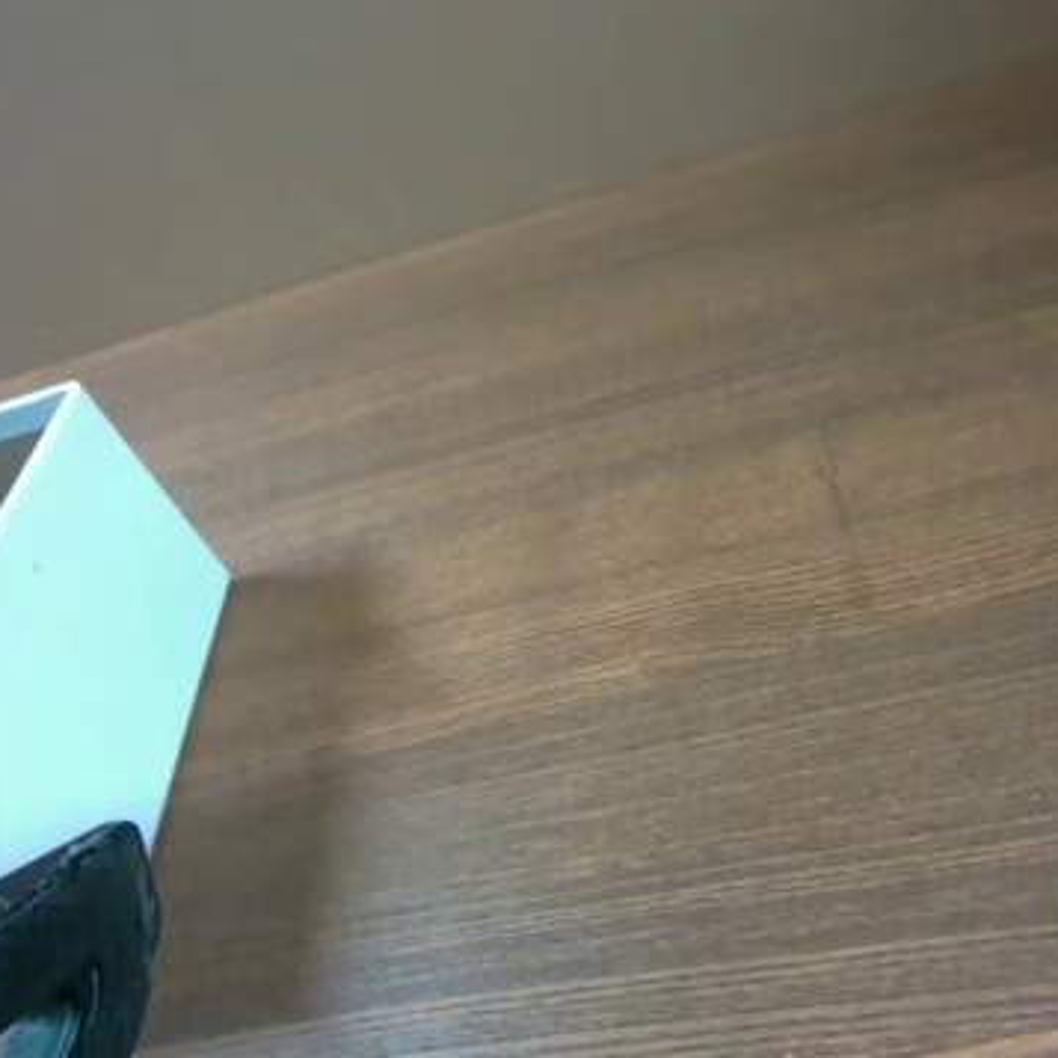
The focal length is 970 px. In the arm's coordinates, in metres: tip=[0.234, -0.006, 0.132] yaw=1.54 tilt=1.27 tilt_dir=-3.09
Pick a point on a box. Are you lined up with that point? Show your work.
Box: pixel (13, 748)
Going straight down, the gripper lands: below the picture
Offset right in the picture ≈ -0.198 m
Offset up in the picture ≈ 0.103 m
Picture right, in the arm's axes = (cos(yaw), sin(yaw)) = (cos(1.54), sin(1.54)) = (0.031, 1.000)
Picture up, in the arm's axes = (-sin(yaw), cos(yaw)) = (-1.000, 0.031)
Move = offset right · picture right + offset up · picture up = -0.198 · (0.031, 1.000) + 0.103 · (-1.000, 0.031) = (-0.109, -0.195) m
Target = tip + move = (0.234, -0.006) + (-0.109, -0.195) = (0.125, -0.201) m
Length of the move = √((-0.109)² + (-0.195)²) = 0.223 m
Lined up (within 0.02 m)? 0.223 ≥ 0.02, so no
